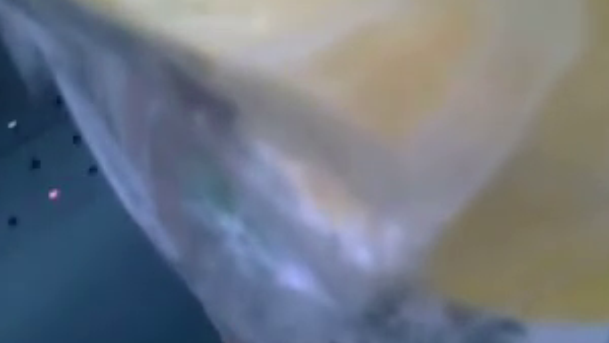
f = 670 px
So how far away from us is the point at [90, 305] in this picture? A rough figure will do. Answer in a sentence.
I'd estimate 33 cm.
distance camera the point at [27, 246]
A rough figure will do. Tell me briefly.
Close to 36 cm.
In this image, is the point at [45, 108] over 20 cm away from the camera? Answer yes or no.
yes
